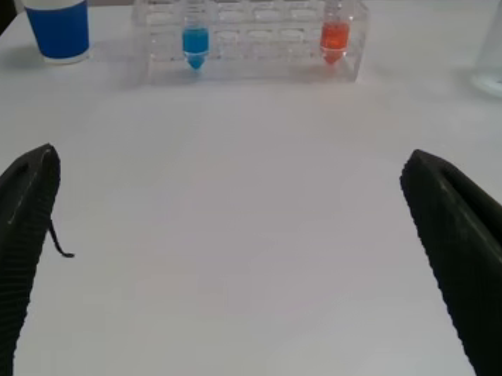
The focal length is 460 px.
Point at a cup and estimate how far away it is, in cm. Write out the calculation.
Pixel: (59, 45)
Edge pixels: (28, 16), (86, 15)
Span in the image = √((86 − 28)² + (16 − 15)²) = 58 px
Actual span ≈ 6.3 cm
Distance = focal length × actual span ÷ span in the image = 460 × 6.3 ÷ 58 = 50.0 cm
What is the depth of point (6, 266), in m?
0.08
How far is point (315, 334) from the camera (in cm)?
26.8
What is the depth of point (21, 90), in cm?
49.6
